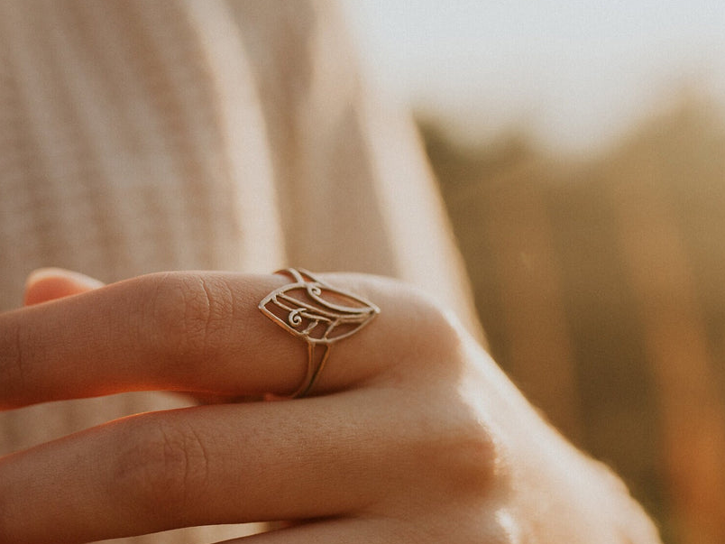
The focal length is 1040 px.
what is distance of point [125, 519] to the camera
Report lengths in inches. Roughly 6.5 in.
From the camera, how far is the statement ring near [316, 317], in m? 0.170 m, roughly.
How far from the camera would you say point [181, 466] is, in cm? Close to 16.3 cm.
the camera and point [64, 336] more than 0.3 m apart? No
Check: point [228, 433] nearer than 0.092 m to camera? No
